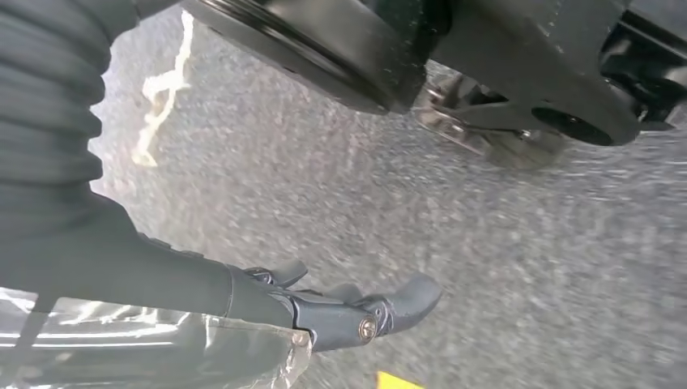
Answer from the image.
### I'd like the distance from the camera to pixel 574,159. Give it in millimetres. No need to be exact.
about 605 millimetres

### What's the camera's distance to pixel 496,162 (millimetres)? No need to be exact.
about 684 millimetres

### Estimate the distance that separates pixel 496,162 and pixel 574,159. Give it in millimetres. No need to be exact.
about 130 millimetres

